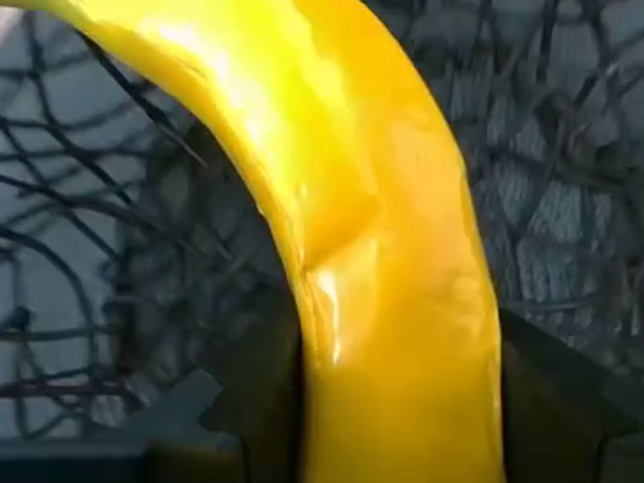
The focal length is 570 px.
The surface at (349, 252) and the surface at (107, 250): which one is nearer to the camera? The surface at (349, 252), it seems.
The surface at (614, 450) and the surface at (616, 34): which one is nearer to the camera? The surface at (614, 450), it seems.
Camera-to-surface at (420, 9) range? 0.194 m, roughly.
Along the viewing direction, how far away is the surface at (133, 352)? I'd estimate 0.210 m.
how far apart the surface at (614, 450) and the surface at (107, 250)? Straight line: 0.190 m.
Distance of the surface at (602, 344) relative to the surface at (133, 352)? About 0.165 m, straight-line.
